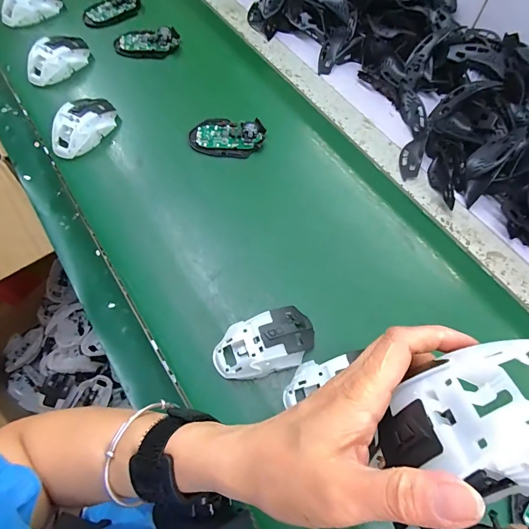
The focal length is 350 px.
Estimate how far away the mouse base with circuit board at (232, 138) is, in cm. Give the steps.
Edges: (188, 139), (265, 138)
Real size ≈ 12.1 cm
Size in pixels = √((265 − 188)² + (139 − 138)²) = 77 px
Depth = focal length × real size / size in pixels = 350 × 12.1 / 77 = 55.0 cm
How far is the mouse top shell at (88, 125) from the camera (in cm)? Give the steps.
Edges: (52, 127), (116, 127)
Real size ≈ 10.3 cm
Size in pixels = 116 − 52 = 64 px
Depth = focal length × real size / size in pixels = 350 × 10.3 / 64 = 56.3 cm
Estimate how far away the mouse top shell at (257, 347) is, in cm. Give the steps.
Edges: (212, 360), (313, 328)
Real size ≈ 12.2 cm
Size in pixels = √((313 − 212)² + (360 − 328)²) = 106 px
Depth = focal length × real size / size in pixels = 350 × 12.2 / 106 = 40.3 cm
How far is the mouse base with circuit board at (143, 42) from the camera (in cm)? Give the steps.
Edges: (115, 49), (180, 40)
Real size ≈ 12.3 cm
Size in pixels = √((180 − 115)² + (49 − 40)²) = 66 px
Depth = focal length × real size / size in pixels = 350 × 12.3 / 66 = 65.2 cm
